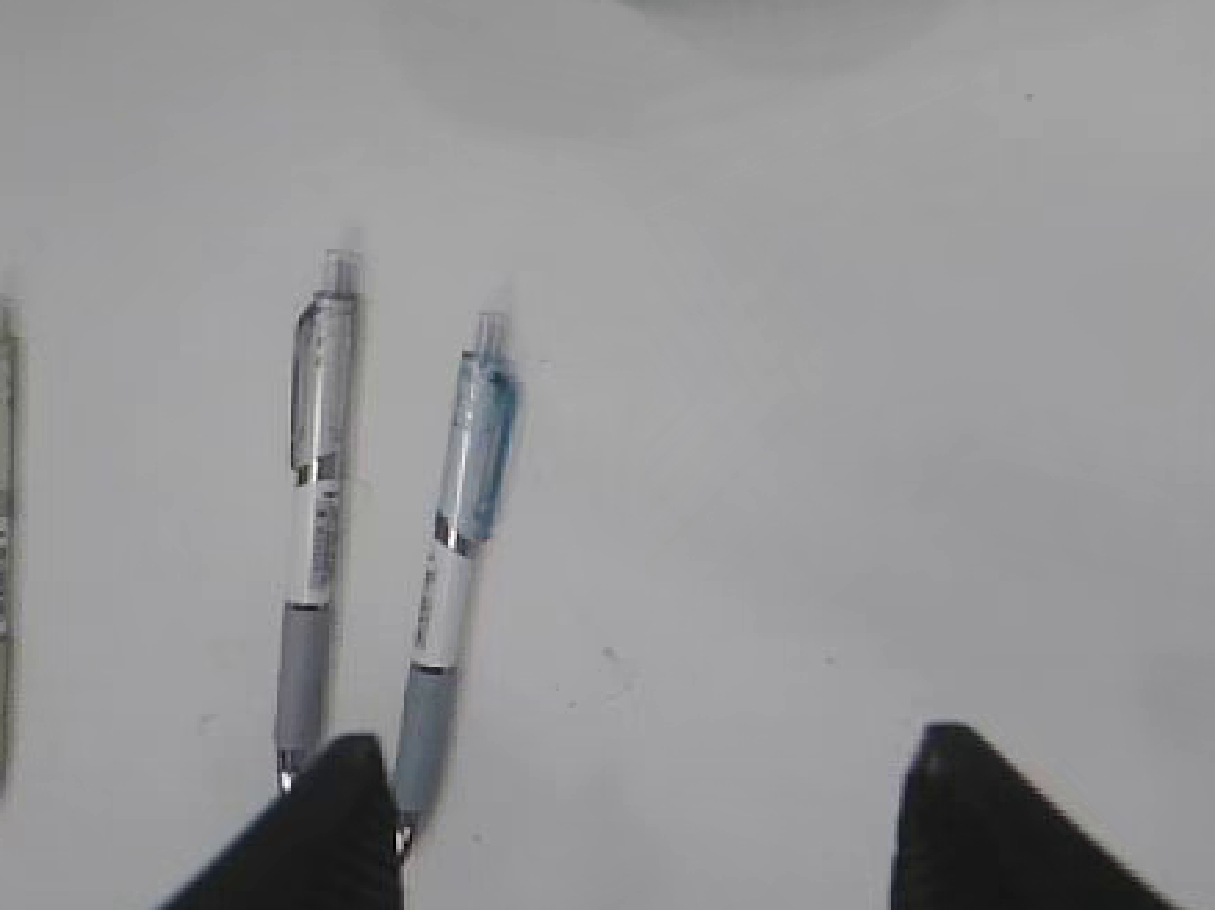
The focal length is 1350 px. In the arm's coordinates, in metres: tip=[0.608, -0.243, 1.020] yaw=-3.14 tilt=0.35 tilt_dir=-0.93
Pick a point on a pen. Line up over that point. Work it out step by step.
Pen: at (482, 424)
Spot straight below the gripper: (810, 449)
Gap right in the image ≈ -0.084 m
Gap up in the image ≈ 0.006 m
Image right, in the arm's axes = (cos(yaw), sin(yaw)) = (cos(-3.14), sin(-3.14)) = (-1.000, -0.002)
Image up, in the arm's axes = (-sin(yaw), cos(yaw)) = (0.002, -1.000)
Move = gap right × image right + gap up × image up = -0.084 × (-1.000, -0.002) + 0.006 × (0.002, -1.000) = (0.084, -0.006) m
Target = tip + move = (0.608, -0.243) + (0.084, -0.006) = (0.692, -0.249) m
Length of the move = √(0.084² + (-0.006)²) = 0.084 m
Lined up to begin with (within 0.02 m)? 0.084 ≥ 0.02, so no
